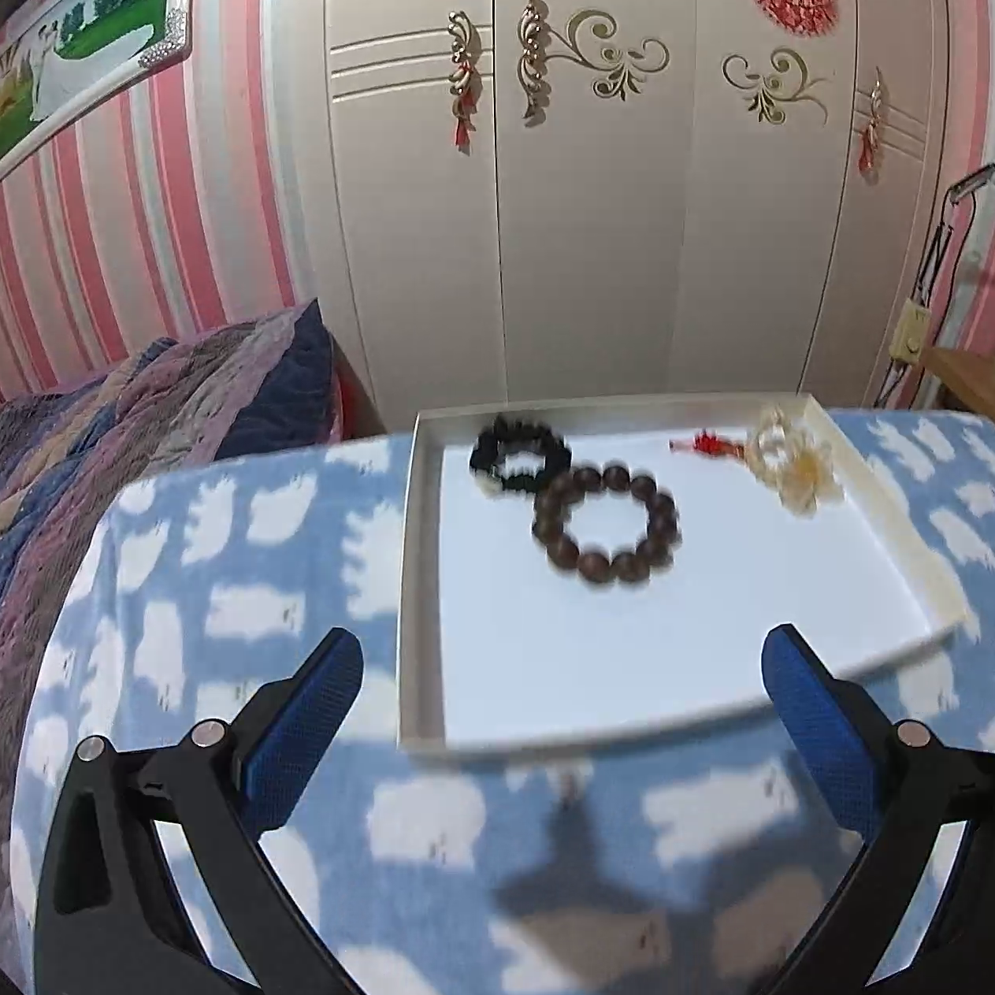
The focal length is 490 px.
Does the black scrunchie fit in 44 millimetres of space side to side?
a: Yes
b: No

b: No

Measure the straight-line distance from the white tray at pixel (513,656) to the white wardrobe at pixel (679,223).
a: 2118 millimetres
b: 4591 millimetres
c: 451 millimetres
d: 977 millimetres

d: 977 millimetres

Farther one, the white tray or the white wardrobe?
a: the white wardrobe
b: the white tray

a: the white wardrobe

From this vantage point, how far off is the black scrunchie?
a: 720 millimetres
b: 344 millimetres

b: 344 millimetres

